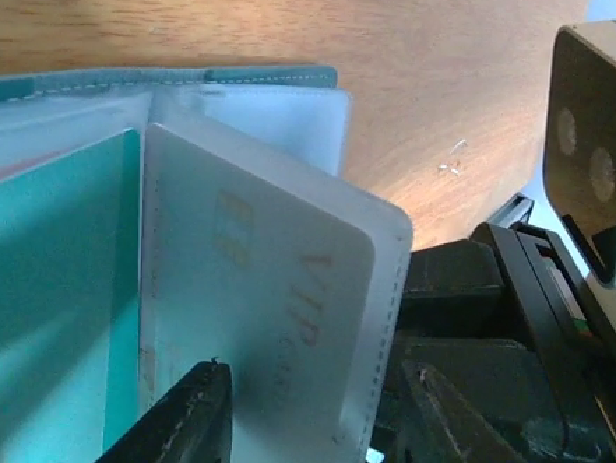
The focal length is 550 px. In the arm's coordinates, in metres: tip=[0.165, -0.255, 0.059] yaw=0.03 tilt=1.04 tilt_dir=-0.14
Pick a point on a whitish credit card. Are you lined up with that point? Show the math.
Whitish credit card: at (274, 315)
Going straight down, the gripper lands at: (179, 321)
Gap right in the picture ~ -0.003 m
Gap up in the picture ~ 0.019 m
Picture right, in the arm's axes = (cos(yaw), sin(yaw)) = (cos(0.03), sin(0.03)) = (1.000, 0.030)
Picture up, in the arm's axes = (-sin(yaw), cos(yaw)) = (-0.030, 1.000)
Move = gap right * picture right + gap up * picture up = -0.003 * (1.000, 0.030) + 0.019 * (-0.030, 1.000) = (-0.004, 0.019) m
New position = tip + move = (0.165, -0.255) + (-0.004, 0.019) = (0.161, -0.236) m
Distance to move = sqrt((-0.004)**2 + 0.019**2) = 0.019 m
Lined up (within 0.02 m)? 0.019 < 0.02, so yes
